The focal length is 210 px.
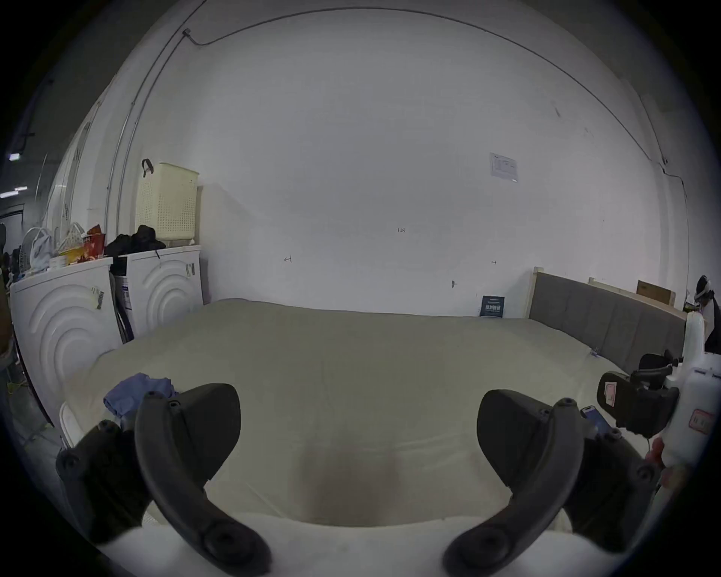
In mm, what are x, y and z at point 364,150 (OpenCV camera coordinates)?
(18, -795, 1051)

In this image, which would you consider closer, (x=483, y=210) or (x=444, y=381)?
(x=444, y=381)

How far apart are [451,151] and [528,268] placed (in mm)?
903

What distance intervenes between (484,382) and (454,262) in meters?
0.789

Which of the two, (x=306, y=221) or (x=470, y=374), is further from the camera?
(x=306, y=221)

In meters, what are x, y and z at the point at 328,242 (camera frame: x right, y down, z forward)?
(-0.180, -0.263, 1.165)

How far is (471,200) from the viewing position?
108.4 cm

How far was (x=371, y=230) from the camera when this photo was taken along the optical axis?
3.755 feet

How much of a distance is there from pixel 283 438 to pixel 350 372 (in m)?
0.285

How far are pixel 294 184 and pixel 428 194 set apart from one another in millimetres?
768

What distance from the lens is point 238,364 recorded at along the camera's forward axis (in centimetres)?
54.8

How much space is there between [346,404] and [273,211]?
3.655ft

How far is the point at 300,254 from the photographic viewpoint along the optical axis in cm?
118.5

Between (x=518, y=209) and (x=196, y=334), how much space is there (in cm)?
185.3

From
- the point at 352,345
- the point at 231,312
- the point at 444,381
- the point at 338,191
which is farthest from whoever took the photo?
the point at 338,191

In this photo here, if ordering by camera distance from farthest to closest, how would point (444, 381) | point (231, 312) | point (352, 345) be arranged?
point (231, 312) → point (352, 345) → point (444, 381)

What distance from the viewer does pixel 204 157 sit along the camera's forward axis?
106.6cm

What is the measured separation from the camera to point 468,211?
1.098 m

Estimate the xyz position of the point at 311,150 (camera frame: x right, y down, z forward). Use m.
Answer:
(-0.292, -0.815, 1.059)

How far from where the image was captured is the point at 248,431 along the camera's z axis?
327mm

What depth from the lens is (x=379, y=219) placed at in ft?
3.712

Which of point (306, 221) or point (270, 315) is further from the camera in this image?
point (306, 221)

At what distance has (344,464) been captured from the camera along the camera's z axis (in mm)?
291
